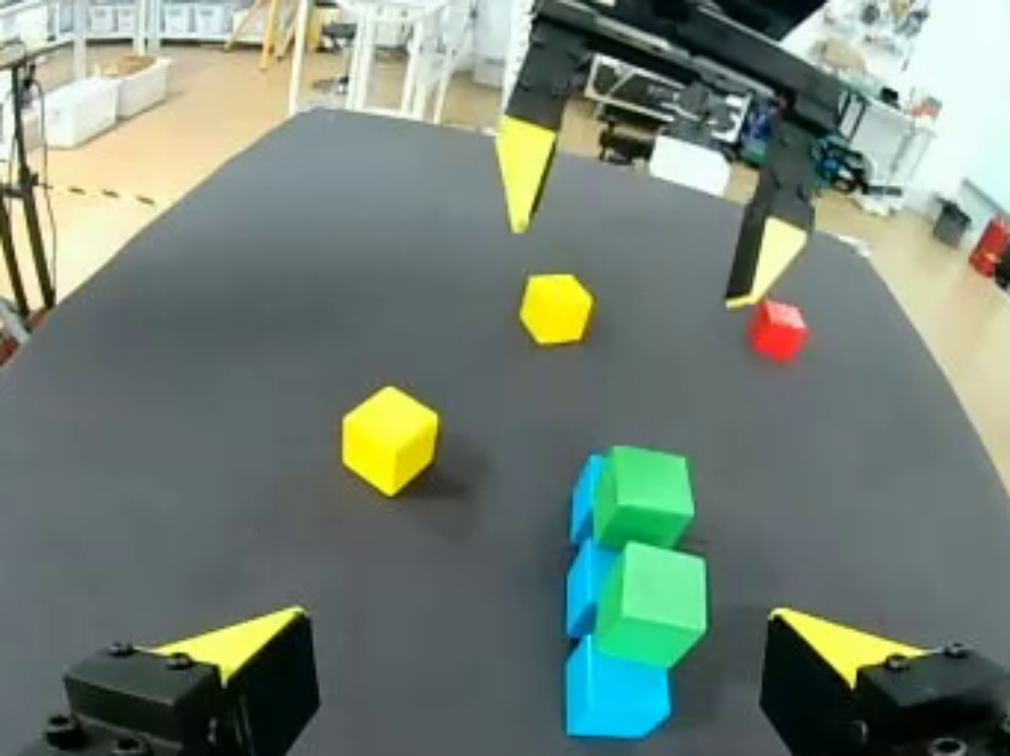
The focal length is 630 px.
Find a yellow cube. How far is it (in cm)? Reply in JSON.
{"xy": [388, 435], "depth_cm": 25.4}
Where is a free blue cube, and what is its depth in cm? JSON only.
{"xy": [612, 695], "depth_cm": 19.3}
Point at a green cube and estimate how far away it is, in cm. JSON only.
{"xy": [651, 612], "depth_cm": 18.7}
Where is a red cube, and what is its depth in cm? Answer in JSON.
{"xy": [775, 332], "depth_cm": 42.8}
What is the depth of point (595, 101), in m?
3.53
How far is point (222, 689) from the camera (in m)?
0.07
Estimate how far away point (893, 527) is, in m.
0.33
